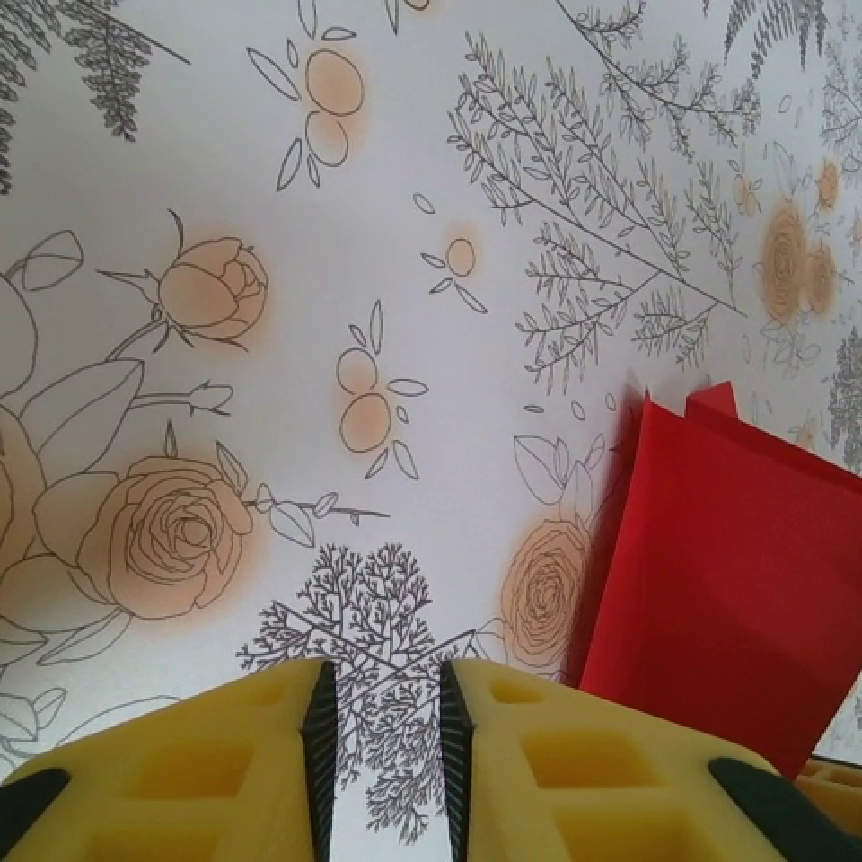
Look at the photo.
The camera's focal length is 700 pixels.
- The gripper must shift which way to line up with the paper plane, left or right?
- right
